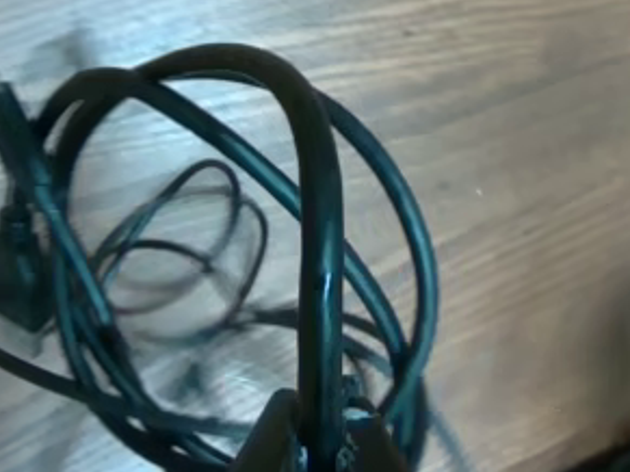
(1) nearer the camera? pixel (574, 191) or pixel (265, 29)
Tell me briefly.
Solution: Pixel (265, 29), by the look of it.
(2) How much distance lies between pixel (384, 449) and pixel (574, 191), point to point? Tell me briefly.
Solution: approx 49.1 centimeters
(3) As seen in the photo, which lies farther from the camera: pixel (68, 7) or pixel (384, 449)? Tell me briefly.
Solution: Pixel (68, 7), I'd say.
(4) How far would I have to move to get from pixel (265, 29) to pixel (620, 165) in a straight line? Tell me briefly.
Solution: Looks like 29.5 centimeters.
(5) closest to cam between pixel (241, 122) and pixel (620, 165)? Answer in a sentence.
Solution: Pixel (241, 122) is closer.
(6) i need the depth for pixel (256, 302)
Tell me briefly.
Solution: Roughly 46.5 centimeters from the viewpoint.
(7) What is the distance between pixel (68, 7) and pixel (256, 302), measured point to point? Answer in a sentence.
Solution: The distance is about 21.6 centimeters.
